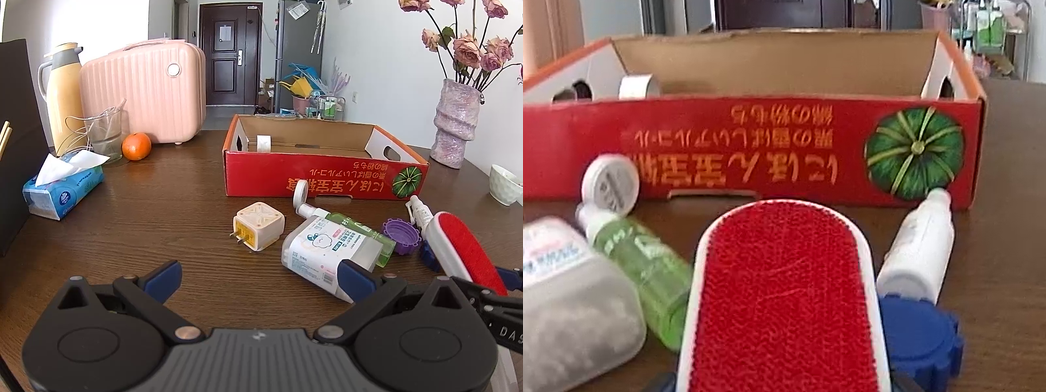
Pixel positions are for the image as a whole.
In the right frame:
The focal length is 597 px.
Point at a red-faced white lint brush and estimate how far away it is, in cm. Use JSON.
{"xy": [785, 370], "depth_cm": 13.2}
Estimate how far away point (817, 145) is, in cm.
34.6
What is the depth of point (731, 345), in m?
0.138
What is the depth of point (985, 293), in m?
0.283
